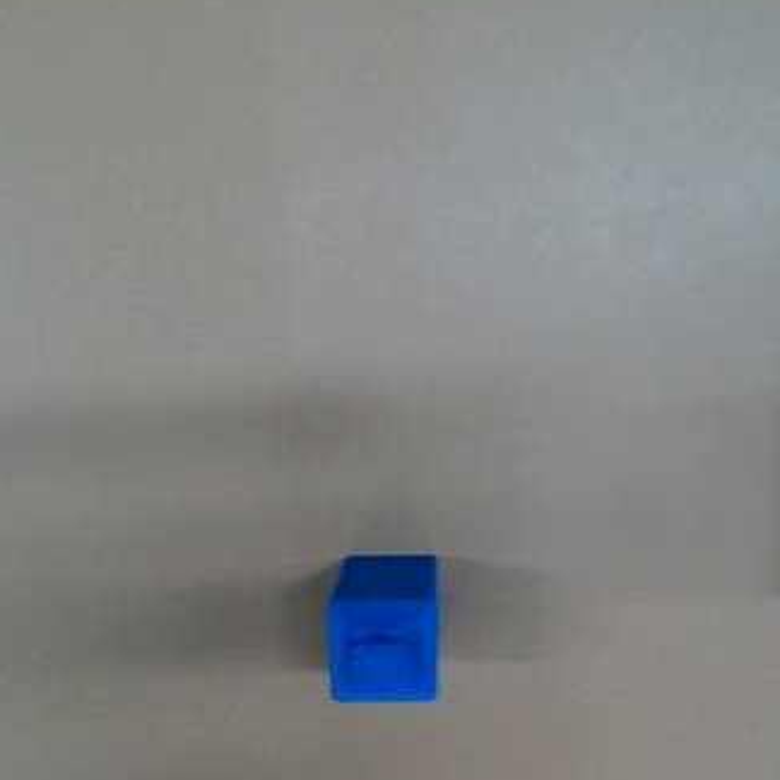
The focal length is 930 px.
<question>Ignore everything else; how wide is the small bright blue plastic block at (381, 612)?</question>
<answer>Probably around 4.6 centimetres.</answer>
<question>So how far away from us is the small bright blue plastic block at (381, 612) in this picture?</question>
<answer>About 38.8 centimetres.</answer>
